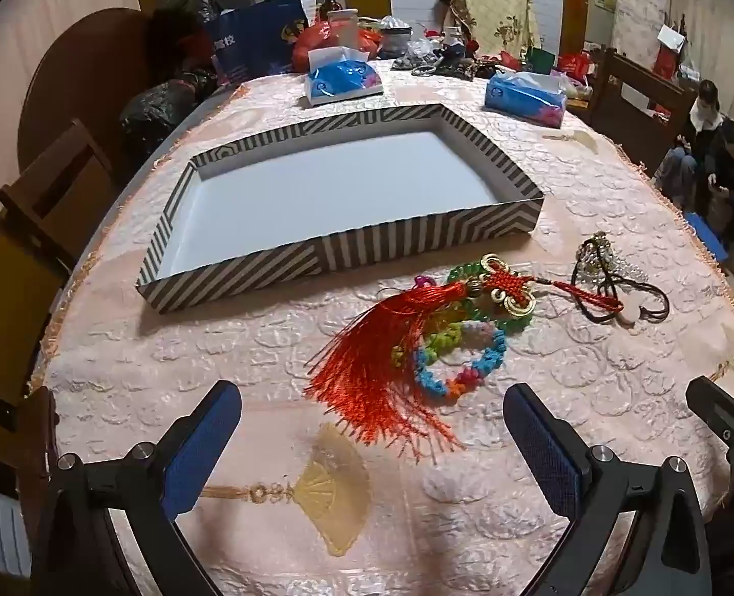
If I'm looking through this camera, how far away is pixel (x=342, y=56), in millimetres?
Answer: 447
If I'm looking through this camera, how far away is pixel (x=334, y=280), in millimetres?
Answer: 228
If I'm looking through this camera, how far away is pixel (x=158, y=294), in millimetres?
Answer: 205
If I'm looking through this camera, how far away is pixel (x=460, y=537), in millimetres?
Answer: 119
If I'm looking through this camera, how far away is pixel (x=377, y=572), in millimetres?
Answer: 113
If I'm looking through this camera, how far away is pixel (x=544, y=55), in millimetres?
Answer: 1324
